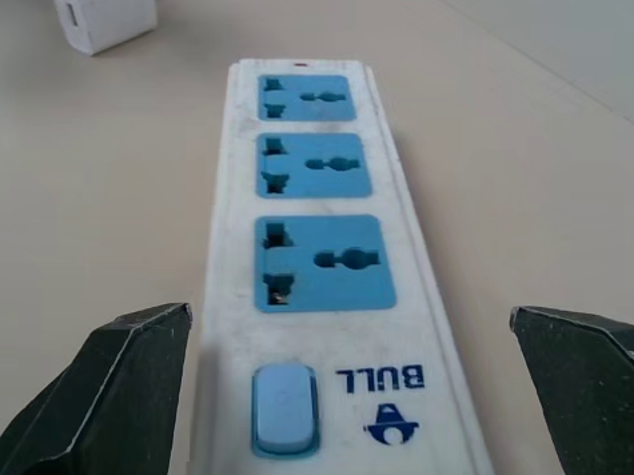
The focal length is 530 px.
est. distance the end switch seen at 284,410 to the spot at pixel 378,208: 6.5 centimetres.
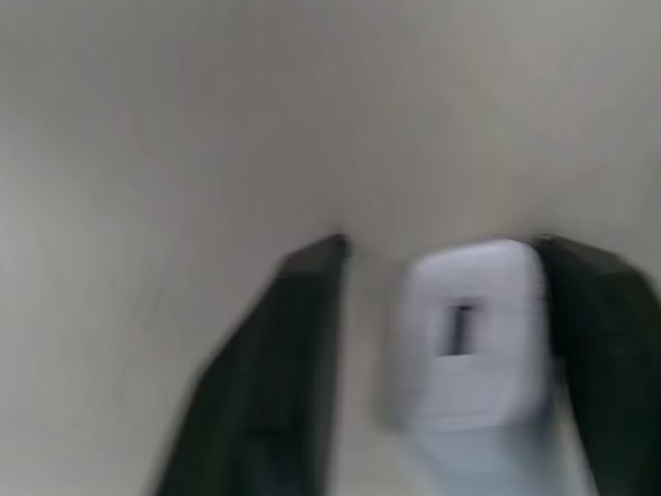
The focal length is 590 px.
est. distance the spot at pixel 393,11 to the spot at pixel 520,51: 2.0 centimetres.
